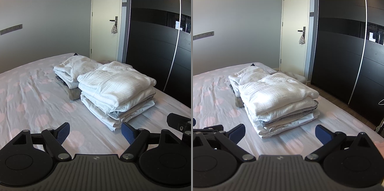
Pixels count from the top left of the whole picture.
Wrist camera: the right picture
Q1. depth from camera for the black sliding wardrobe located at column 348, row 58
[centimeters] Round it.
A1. 123 cm from the camera.

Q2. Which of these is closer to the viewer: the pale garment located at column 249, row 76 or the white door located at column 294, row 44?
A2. The pale garment, I think.

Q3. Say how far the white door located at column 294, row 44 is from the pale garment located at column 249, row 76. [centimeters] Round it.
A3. Somewhere around 160 cm.

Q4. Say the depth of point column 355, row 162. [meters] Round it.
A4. Somewhere near 0.05 m.

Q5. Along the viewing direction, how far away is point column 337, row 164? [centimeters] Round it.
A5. The camera is 5 cm from point column 337, row 164.

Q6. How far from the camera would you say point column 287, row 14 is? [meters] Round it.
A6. The camera is 1.79 m from point column 287, row 14.

